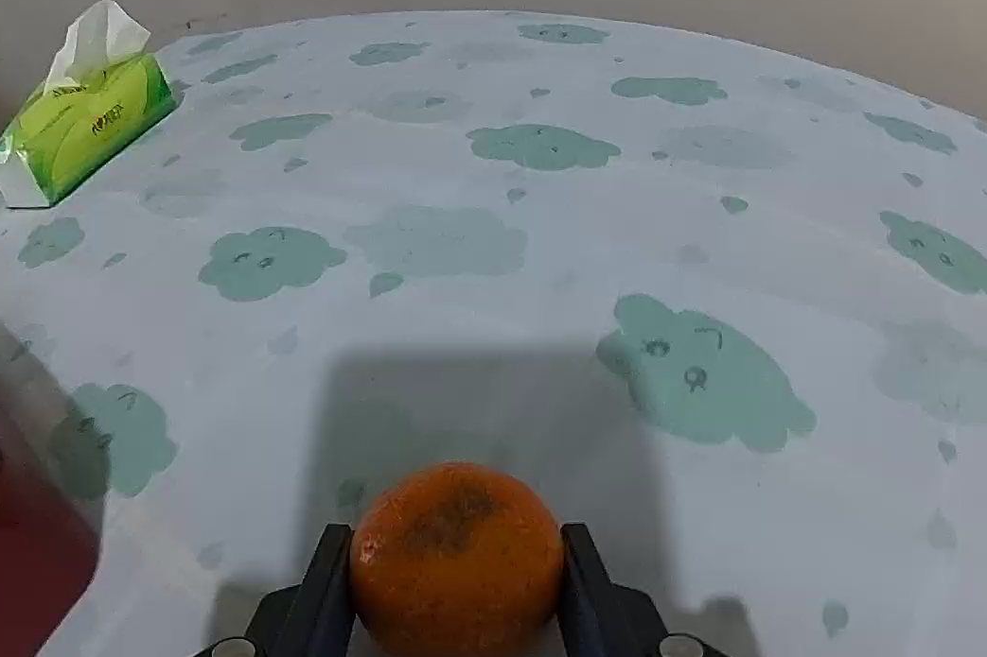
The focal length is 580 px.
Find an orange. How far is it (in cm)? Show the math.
Location: (455, 563)
Opposite edges: (350, 567), (562, 567)
Span in pixels = 562 - 350 = 212 px
Real span ≈ 3.8 cm
Distance from the camera = focal length * real span / span in pixels = 580 * 3.8 / 212 = 10.4 cm
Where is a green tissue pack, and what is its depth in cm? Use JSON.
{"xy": [103, 95], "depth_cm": 31.8}
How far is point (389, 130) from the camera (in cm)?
27.3
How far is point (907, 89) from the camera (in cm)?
38.9
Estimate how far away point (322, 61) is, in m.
0.38
